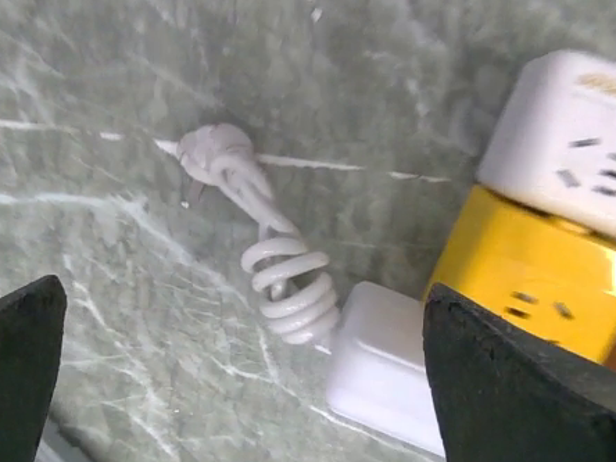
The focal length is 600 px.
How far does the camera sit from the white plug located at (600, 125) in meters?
0.213 m.

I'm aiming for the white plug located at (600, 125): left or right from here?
Right.

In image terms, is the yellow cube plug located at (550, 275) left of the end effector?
No.

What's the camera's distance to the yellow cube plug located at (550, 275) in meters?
0.215 m.

